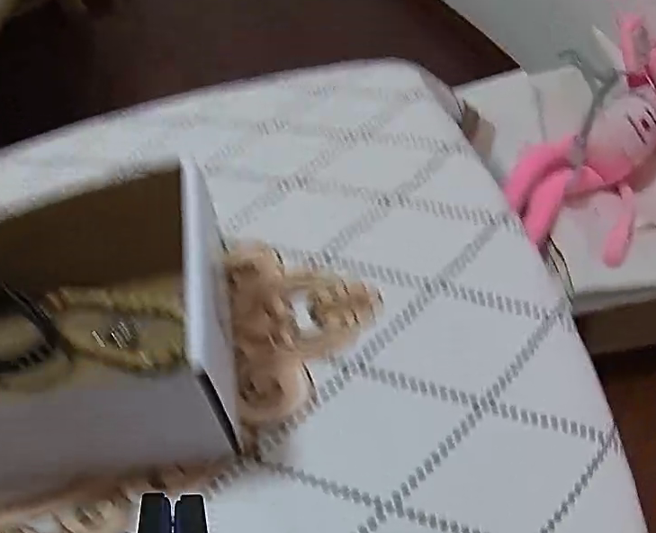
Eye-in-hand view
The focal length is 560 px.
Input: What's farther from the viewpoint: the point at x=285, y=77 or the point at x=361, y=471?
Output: The point at x=285, y=77
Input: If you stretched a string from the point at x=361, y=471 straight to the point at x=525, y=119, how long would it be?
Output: 689 millimetres
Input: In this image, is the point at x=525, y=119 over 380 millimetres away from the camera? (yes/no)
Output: Yes
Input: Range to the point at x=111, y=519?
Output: 202 millimetres
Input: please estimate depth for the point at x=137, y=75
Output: 1403 millimetres
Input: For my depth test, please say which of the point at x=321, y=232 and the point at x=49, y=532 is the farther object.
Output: The point at x=321, y=232
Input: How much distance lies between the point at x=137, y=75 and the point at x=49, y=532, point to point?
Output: 1421 millimetres
